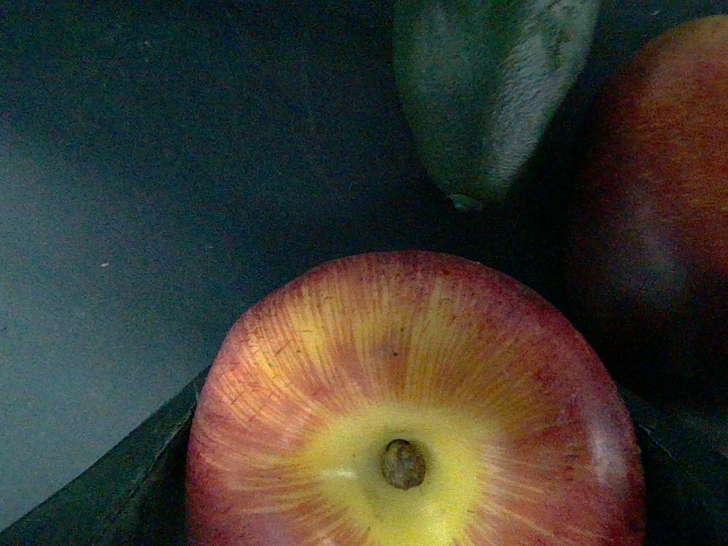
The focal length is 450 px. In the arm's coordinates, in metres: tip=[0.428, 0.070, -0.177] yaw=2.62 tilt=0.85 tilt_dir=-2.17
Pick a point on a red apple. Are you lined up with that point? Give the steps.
Red apple: at (404, 397)
Spot straight below the gripper: (399, 380)
Error right in the image ≈ -0.006 m
Error up in the image ≈ -0.006 m
Image right, in the arm's axes = (cos(yaw), sin(yaw)) = (cos(2.62), sin(2.62)) = (-0.867, 0.498)
Image up, in the arm's axes = (-sin(yaw), cos(yaw)) = (-0.498, -0.867)
Move = error right · image right + error up · image up = -0.006 · (-0.867, 0.498) + (-0.006) · (-0.498, -0.867) = (0.008, 0.002) m
Goal = tip + move = (0.428, 0.070) + (0.008, 0.002) = (0.436, 0.072) m
Distance to move = √(0.008² + 0.002²) = 0.008 m
Lined up (within 0.02 m)? 0.008 < 0.02, so yes
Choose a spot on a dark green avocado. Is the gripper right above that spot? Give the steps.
Dark green avocado: at (489, 91)
Spot straight below the gripper: (399, 380)
Error right in the image ≈ 0.016 m
Error up in the image ≈ 0.059 m
Image right, in the arm's axes = (cos(yaw), sin(yaw)) = (cos(2.62), sin(2.62)) = (-0.867, 0.498)
Image up, in the arm's axes = (-sin(yaw), cos(yaw)) = (-0.498, -0.867)
Move = error right · image right + error up · image up = 0.016 · (-0.867, 0.498) + 0.059 · (-0.498, -0.867) = (-0.043, -0.043) m
Goal = tip + move = (0.428, 0.070) + (-0.043, -0.043) = (0.385, 0.027) m
Distance to move = √((-0.043)² + (-0.043)²) = 0.061 m
Lined up (within 0.02 m)? 0.061 ≥ 0.02, so no
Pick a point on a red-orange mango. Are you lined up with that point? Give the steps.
Red-orange mango: at (660, 216)
Spot straight below the gripper: (399, 380)
Error right in the image ≈ 0.051 m
Error up in the image ≈ 0.032 m
Image right, in the arm's axes = (cos(yaw), sin(yaw)) = (cos(2.62), sin(2.62)) = (-0.867, 0.498)
Image up, in the arm's axes = (-sin(yaw), cos(yaw)) = (-0.498, -0.867)
Move = error right · image right + error up · image up = 0.051 · (-0.867, 0.498) + 0.032 · (-0.498, -0.867) = (-0.060, -0.002) m
Goal = tip + move = (0.428, 0.070) + (-0.060, -0.002) = (0.368, 0.068) m
Distance to move = √((-0.060)² + (-0.002)²) = 0.060 m
Lined up (within 0.02 m)? 0.060 ≥ 0.02, so no
